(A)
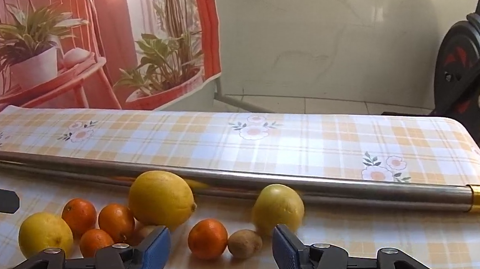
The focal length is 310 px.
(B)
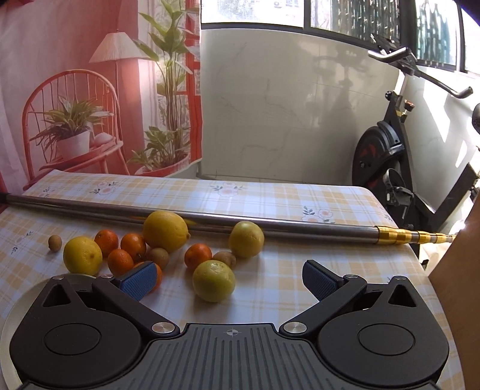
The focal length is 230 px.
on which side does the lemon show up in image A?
left
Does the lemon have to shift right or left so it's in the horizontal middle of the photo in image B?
right
